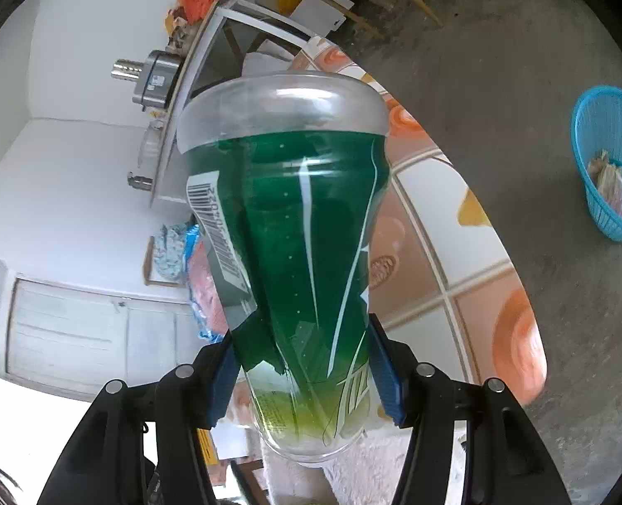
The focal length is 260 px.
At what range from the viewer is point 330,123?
6.5 cm

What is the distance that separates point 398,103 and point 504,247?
15.8 centimetres

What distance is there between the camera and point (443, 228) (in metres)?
0.14

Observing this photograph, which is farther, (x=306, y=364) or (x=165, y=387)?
(x=306, y=364)

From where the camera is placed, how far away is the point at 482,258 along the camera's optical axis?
12.0cm

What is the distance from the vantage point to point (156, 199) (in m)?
1.32

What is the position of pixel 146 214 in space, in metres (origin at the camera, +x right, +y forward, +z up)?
(-1.381, 1.809, 0.331)

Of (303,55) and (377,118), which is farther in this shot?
(303,55)

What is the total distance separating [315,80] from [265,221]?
44mm

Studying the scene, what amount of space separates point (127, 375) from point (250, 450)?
1082 millimetres

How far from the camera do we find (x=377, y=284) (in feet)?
0.56

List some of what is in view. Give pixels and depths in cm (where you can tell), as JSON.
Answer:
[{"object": "green plastic soda bottle", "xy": [298, 251], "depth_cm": 7.4}, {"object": "blue plastic basket", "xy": [587, 160]}]

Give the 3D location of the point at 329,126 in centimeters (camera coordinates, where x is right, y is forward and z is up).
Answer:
(0.5, 6.5, 3.5)

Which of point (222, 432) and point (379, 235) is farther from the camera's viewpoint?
point (222, 432)

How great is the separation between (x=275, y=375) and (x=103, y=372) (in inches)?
83.64

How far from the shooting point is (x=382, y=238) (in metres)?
0.17

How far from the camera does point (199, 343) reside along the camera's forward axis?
1855 millimetres

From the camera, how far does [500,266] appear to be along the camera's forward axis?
0.11 metres
